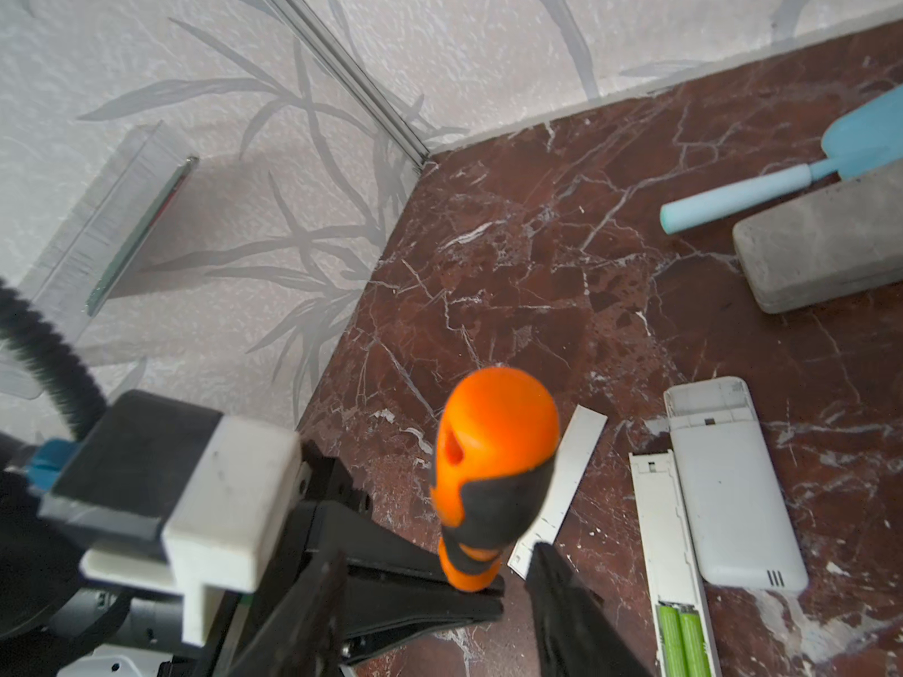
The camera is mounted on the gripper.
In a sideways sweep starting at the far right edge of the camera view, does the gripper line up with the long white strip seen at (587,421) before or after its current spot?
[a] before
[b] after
[a] before
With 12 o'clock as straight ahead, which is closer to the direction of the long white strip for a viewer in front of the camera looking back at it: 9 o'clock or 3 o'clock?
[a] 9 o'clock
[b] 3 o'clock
[a] 9 o'clock
